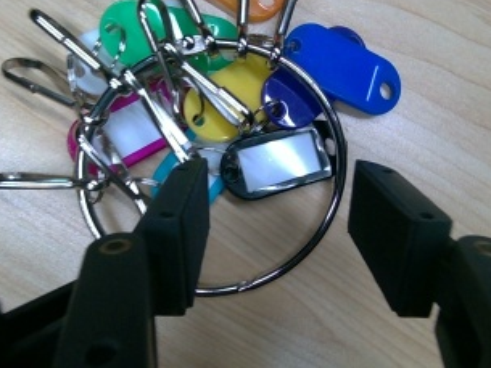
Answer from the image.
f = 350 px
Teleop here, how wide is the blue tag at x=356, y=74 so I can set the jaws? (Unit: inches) 0.9
